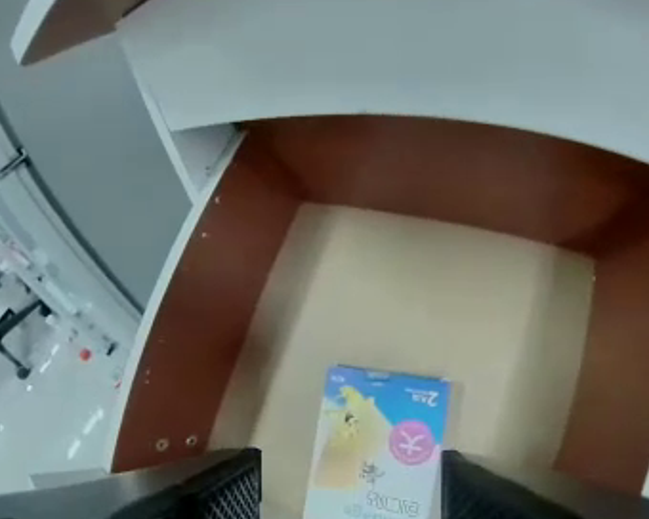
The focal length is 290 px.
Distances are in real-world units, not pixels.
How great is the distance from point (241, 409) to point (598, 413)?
286 millimetres

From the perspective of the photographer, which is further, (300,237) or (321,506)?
(300,237)

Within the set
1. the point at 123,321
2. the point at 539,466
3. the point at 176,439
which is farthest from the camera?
the point at 123,321

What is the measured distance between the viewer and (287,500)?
0.196m

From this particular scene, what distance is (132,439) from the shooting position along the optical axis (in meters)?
0.171

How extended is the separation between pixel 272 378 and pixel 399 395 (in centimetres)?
12.1

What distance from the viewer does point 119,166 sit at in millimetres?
474

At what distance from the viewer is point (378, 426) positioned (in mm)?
181

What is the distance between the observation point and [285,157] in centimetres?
24.6

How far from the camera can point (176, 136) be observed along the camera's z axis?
19.1cm

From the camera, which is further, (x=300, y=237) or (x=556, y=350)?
(x=300, y=237)

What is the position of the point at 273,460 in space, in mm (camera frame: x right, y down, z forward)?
(-47, 174, 214)

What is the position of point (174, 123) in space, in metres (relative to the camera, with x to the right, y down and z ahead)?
(-0.100, -0.094, 0.181)

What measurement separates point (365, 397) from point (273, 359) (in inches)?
3.88

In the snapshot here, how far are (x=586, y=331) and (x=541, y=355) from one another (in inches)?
1.76

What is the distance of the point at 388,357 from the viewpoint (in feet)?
0.713

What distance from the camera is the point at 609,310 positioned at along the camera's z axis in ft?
0.482

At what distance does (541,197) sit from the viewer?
6.61 inches

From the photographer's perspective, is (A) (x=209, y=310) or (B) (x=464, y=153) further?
(A) (x=209, y=310)

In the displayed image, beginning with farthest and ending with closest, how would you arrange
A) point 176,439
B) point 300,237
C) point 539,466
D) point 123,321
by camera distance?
point 123,321 > point 300,237 > point 176,439 > point 539,466

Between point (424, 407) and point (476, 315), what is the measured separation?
8.3 centimetres

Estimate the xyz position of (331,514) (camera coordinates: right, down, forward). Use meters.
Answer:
(0.003, 0.190, 0.167)

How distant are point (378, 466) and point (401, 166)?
21.6cm
